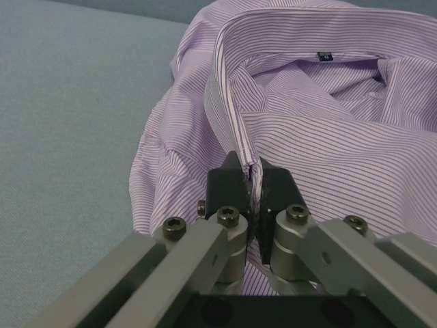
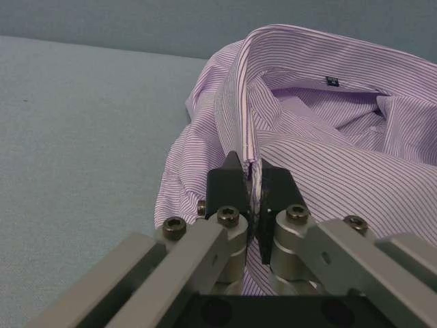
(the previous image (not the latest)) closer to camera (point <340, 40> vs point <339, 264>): Point <339, 264>
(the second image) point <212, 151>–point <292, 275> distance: 10.3 centimetres
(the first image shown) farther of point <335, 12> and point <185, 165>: Point <335, 12>
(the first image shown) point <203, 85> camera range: 20.1 centimetres
